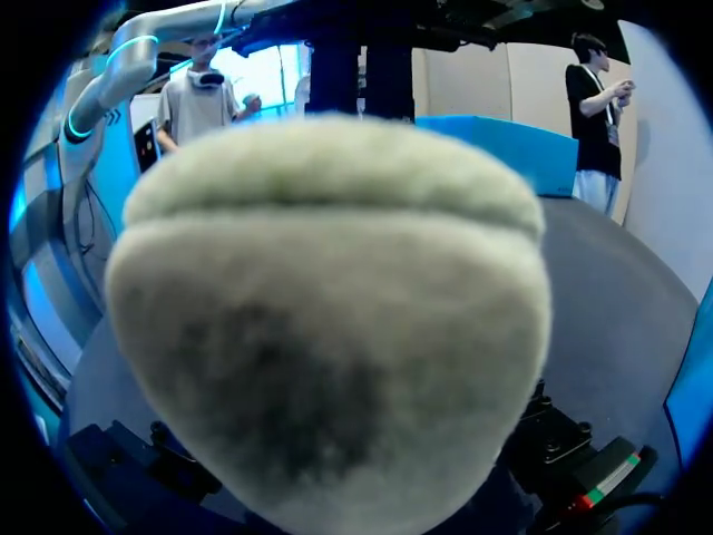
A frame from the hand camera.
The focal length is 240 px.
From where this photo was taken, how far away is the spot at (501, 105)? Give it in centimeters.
About 151.3 centimeters from the camera.
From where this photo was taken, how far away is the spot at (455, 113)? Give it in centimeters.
About 162.9 centimeters from the camera.
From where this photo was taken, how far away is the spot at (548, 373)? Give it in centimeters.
About 10.6 centimeters from the camera.
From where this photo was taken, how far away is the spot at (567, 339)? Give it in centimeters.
About 12.2 centimeters from the camera.
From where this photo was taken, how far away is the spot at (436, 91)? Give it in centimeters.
About 153.7 centimeters from the camera.
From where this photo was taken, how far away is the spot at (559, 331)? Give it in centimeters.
About 12.9 centimeters from the camera.
